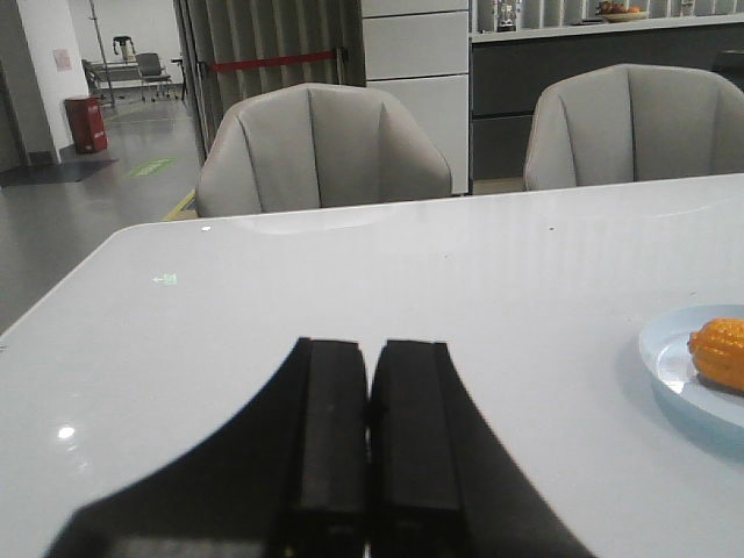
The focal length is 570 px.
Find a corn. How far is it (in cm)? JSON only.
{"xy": [716, 345], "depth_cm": 40.8}
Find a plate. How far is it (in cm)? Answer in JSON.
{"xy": [663, 340], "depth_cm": 47.7}
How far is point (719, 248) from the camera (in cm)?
65.7
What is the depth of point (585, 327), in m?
0.513
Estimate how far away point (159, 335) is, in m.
0.555
